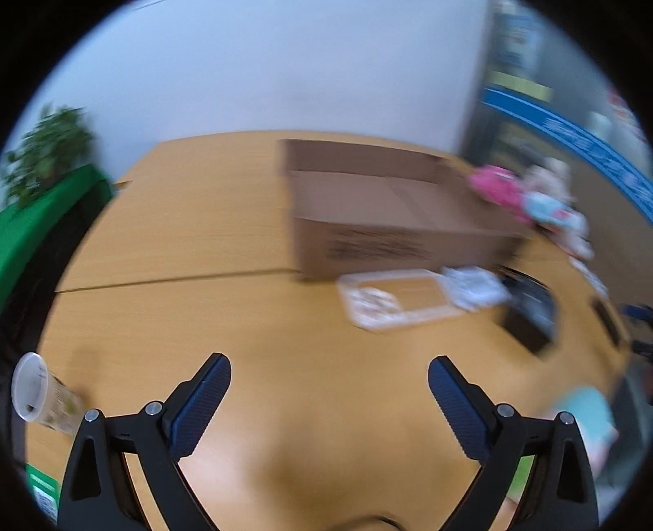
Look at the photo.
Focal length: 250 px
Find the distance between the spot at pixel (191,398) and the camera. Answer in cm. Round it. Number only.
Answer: 7
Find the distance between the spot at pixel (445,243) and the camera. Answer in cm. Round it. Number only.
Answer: 29
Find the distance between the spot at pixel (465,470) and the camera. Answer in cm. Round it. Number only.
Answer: 16
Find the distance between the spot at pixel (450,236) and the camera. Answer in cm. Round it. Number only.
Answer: 28
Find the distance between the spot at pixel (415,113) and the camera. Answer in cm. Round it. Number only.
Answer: 87
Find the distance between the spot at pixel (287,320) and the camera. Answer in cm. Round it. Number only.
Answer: 26
